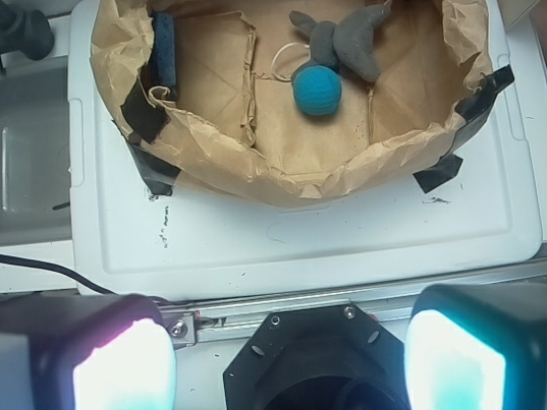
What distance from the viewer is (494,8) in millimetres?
305

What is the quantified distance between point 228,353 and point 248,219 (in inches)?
4.69

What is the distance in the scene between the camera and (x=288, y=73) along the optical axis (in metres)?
0.302

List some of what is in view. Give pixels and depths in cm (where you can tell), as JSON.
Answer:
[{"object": "fuzzy teal ball", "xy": [318, 89], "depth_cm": 27.3}, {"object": "crumpled brown paper bag", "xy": [302, 175]}, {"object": "white lid", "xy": [302, 229], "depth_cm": 30.0}, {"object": "blue sponge", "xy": [164, 51]}, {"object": "grey sink", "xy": [15, 159]}]

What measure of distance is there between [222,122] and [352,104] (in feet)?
0.384

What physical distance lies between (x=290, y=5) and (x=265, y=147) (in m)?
0.139

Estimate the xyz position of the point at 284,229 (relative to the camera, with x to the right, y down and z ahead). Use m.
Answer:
(0.010, 0.022, 0.301)

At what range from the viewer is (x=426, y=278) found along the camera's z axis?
0.962 ft

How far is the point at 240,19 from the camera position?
306mm

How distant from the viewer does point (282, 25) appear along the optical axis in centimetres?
30.5

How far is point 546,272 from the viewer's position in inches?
11.33

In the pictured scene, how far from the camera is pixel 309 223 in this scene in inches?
11.78

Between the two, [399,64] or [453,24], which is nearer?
[453,24]

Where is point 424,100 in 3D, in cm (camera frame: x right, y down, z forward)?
(13.2, -9.2, 28.7)

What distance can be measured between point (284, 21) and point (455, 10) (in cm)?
16.2

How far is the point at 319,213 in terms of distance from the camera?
299 mm

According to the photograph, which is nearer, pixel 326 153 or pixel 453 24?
pixel 453 24
